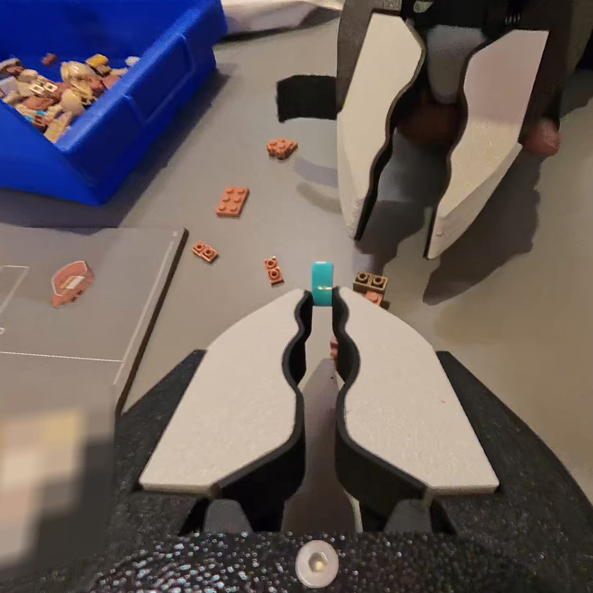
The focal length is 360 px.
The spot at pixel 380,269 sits 0.199 meters from the camera.
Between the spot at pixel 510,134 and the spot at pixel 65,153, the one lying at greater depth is the spot at pixel 65,153.
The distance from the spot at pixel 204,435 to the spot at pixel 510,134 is 0.156 meters.
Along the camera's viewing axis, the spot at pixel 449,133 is 0.201 meters out.
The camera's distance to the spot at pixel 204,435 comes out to 0.071 meters.
